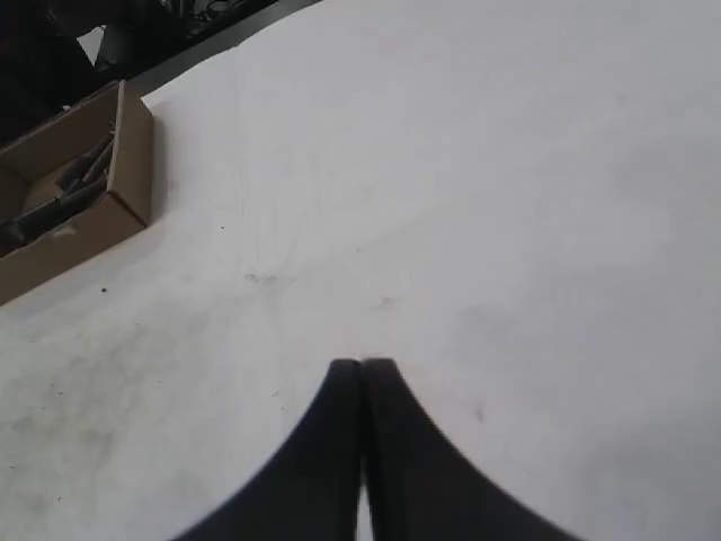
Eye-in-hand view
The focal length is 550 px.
[request] Nearer to camera: point column 584, row 354, or point column 470, row 244?
[reply] Point column 584, row 354.
[request] Nearer to camera: point column 408, row 50, or point column 524, row 411?
[reply] Point column 524, row 411.
[request] Nearer to camera: point column 563, row 281, or point column 537, row 152?
[reply] Point column 563, row 281.
[request] Give me the depth of point column 63, row 275. (in centimeters)
[reply] Around 41.7 cm.
[request] Could you work out the distance between point column 537, row 152 and point column 63, row 275? (in centimeters)
[reply] Around 34.7 cm.
[request] Measure how far point column 408, row 50 and point column 470, row 244 are from each other. (in centimeters)
[reply] Around 18.5 cm.
